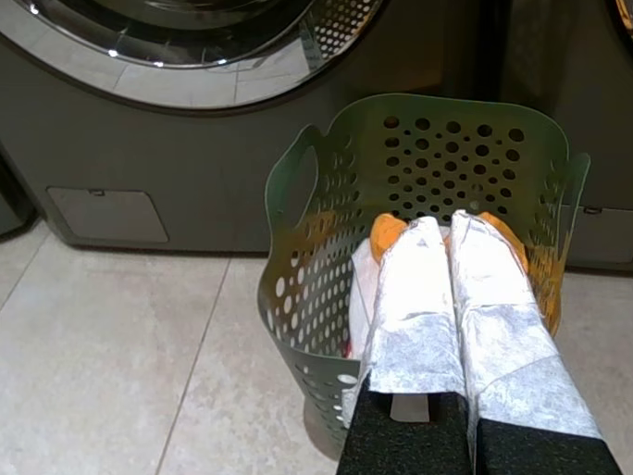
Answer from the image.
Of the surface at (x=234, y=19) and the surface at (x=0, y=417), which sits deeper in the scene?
the surface at (x=0, y=417)
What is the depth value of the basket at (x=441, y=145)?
75.8 centimetres
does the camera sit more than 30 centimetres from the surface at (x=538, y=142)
yes
